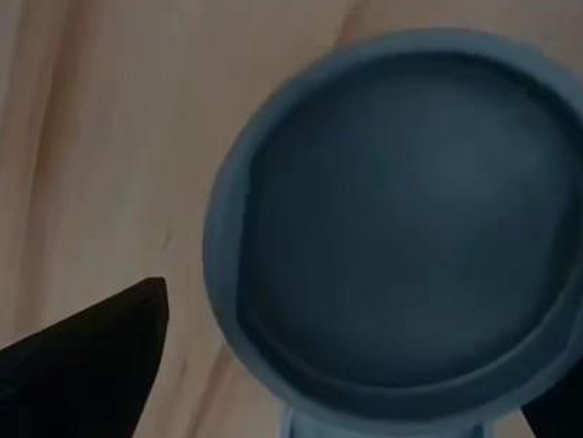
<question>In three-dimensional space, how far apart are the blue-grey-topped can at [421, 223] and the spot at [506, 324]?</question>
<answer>approx. 2.2 cm</answer>
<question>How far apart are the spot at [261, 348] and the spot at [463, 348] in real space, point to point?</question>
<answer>approx. 3.5 cm</answer>
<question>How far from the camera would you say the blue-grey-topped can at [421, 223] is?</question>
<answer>approx. 7.9 cm</answer>
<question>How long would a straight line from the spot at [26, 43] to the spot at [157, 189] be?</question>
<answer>approx. 5.8 cm</answer>
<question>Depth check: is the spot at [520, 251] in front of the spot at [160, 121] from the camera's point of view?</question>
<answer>yes</answer>
